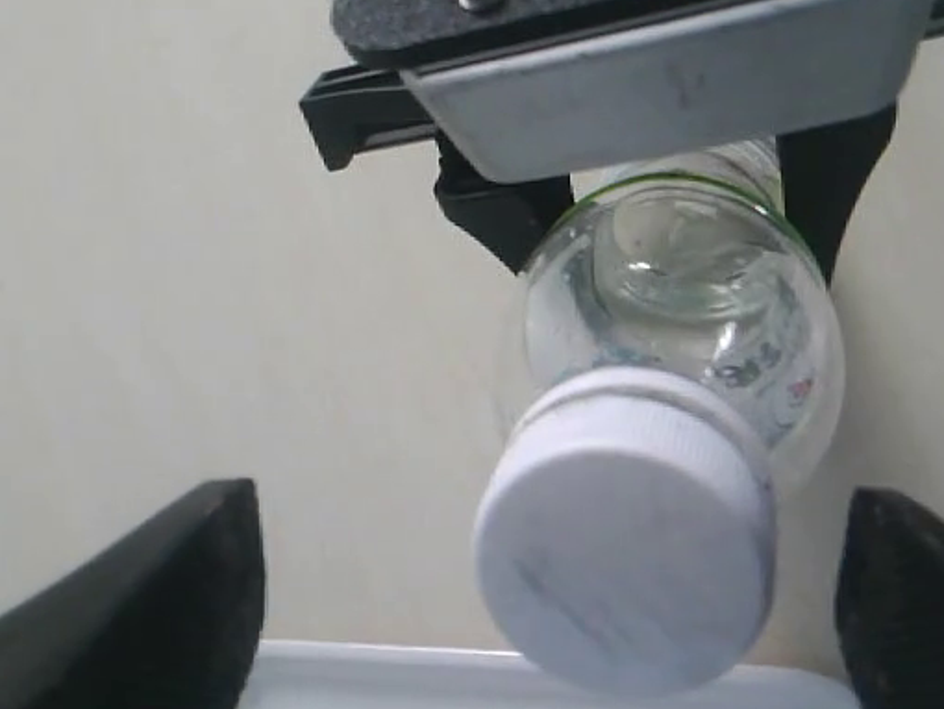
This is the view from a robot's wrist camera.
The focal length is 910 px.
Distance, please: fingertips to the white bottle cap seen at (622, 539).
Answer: approx. 2 centimeters
